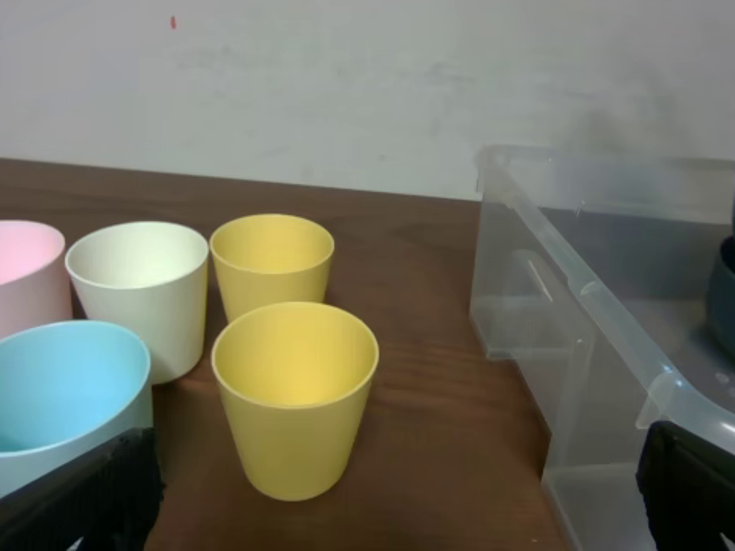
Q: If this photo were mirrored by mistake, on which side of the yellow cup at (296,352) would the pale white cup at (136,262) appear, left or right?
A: right
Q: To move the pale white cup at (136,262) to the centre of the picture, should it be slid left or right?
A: right
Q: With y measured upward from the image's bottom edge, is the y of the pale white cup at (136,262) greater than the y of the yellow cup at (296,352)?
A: yes
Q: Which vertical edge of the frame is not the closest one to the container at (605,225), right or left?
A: left
